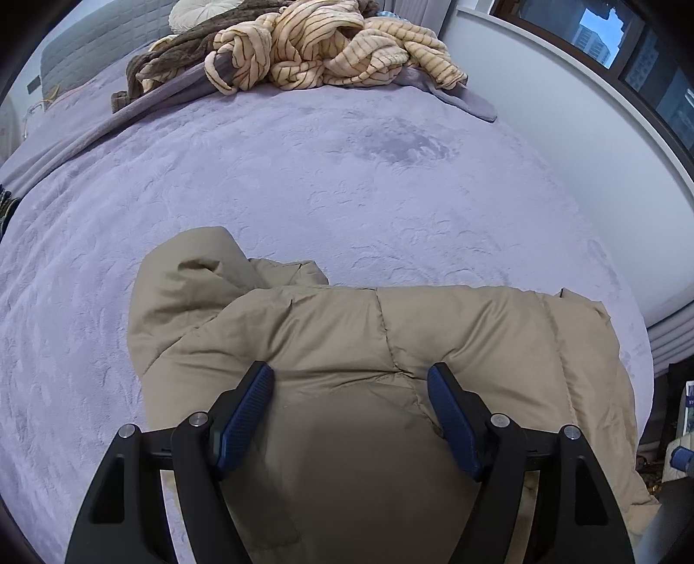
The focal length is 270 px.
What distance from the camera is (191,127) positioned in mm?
306

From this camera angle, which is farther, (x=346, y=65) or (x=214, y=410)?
(x=346, y=65)

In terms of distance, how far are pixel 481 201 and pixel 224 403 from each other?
343mm

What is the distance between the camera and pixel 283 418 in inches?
4.06

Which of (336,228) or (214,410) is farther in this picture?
(336,228)

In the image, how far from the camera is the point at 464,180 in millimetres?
312

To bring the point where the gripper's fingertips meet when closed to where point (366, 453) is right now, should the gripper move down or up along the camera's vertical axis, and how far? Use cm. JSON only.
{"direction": "down", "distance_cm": 2.8}

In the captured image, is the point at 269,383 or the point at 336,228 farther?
the point at 336,228

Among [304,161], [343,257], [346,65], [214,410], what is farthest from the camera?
[346,65]

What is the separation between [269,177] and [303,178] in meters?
0.037

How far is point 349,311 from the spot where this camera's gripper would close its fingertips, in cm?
2.8

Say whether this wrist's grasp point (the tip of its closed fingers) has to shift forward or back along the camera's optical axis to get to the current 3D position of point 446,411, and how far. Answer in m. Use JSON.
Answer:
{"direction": "back", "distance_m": 0.041}

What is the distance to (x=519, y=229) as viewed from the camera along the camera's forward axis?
29.0cm

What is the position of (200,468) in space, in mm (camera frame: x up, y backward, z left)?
(-44, -51, 39)

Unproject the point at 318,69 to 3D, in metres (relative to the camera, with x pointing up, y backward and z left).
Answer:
(0.462, -0.398, 0.064)

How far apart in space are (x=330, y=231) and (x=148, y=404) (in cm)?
19.9

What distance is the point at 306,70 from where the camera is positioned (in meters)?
0.387

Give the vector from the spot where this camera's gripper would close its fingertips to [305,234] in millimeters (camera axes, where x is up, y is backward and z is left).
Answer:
(90, -102, 39)

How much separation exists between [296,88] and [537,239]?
501mm

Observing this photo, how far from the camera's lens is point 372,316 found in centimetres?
13.2

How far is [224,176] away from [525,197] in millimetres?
415

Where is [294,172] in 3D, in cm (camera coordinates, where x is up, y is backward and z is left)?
(13.7, -26.9, 6.0)

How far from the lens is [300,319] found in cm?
12.9

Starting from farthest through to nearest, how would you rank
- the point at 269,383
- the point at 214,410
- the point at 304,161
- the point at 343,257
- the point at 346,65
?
the point at 346,65 → the point at 304,161 → the point at 343,257 → the point at 269,383 → the point at 214,410

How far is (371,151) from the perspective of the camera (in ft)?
1.012

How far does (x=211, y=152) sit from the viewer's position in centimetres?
27.3

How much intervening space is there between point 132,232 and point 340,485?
0.957 feet
